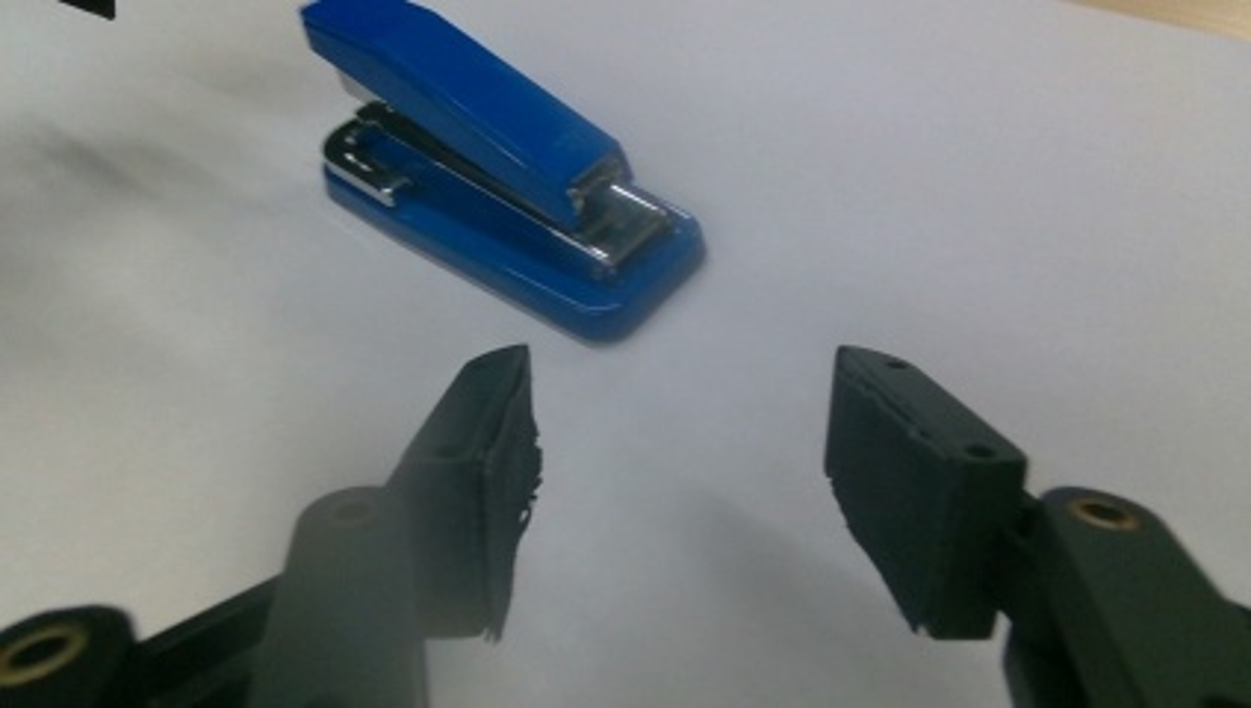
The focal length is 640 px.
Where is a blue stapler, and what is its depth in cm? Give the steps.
Pixel: (467, 160)
Endpoints: (421, 249), (536, 84)
Size in pixels = √((536 - 421)² + (249 - 84)²) = 201 px
Real size ≈ 5.9 cm
Distance = focal length · real size / size in pixels = 640 · 5.9 / 201 = 18.8 cm
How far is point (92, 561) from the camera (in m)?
0.14
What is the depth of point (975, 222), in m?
0.19
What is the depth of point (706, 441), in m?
0.15
